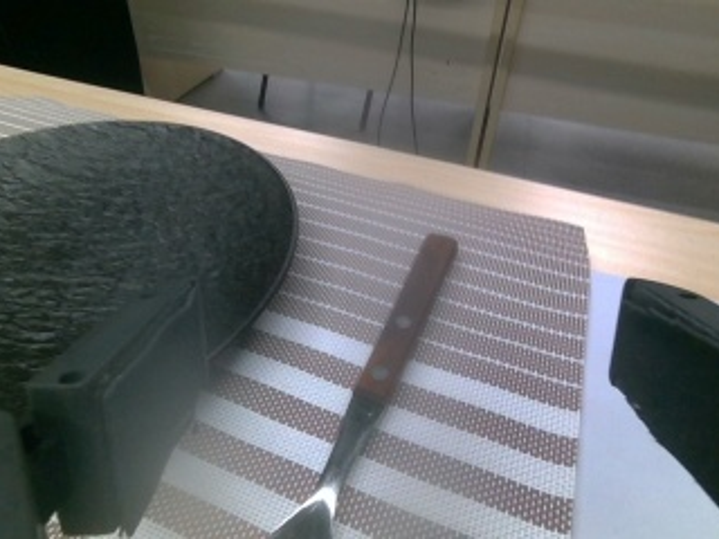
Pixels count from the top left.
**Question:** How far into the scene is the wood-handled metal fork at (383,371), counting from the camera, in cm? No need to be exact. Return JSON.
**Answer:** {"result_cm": 18}

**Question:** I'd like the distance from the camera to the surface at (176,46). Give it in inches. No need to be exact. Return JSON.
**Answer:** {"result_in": 56}

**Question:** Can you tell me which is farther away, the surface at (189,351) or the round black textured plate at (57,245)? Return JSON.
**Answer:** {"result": "round black textured plate at (57,245)"}

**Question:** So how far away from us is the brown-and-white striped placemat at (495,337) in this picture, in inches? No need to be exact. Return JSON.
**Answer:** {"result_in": 8}

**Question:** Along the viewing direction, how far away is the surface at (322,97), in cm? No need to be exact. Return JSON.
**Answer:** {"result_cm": 159}

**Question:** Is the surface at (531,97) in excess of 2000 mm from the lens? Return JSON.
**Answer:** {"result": false}

